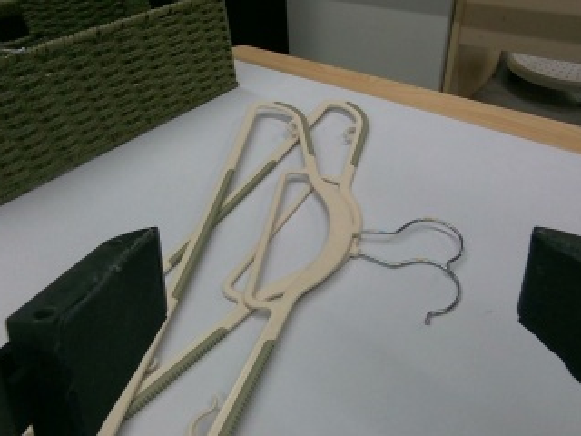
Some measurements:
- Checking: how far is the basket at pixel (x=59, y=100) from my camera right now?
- 0.389 m
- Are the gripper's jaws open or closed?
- The gripper's jaws are wide open.
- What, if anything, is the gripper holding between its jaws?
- Nothing
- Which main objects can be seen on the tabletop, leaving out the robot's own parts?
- Two hangers and a woven basket
